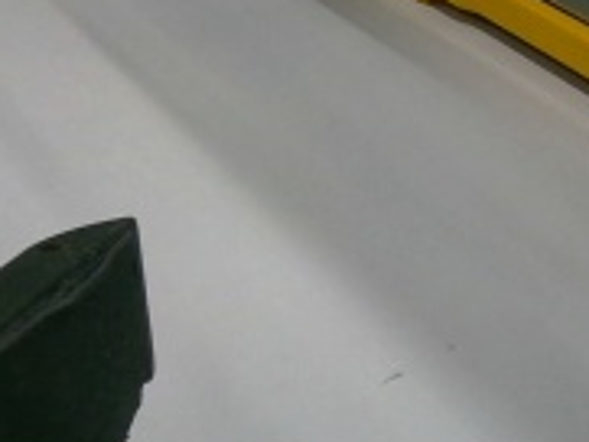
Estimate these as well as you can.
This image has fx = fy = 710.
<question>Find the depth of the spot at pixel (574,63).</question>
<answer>278 mm</answer>
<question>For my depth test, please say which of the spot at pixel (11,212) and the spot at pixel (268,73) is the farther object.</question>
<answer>the spot at pixel (268,73)</answer>
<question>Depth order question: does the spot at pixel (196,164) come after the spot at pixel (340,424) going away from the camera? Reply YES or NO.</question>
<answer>YES</answer>
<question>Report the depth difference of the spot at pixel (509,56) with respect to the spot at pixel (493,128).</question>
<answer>42 mm</answer>
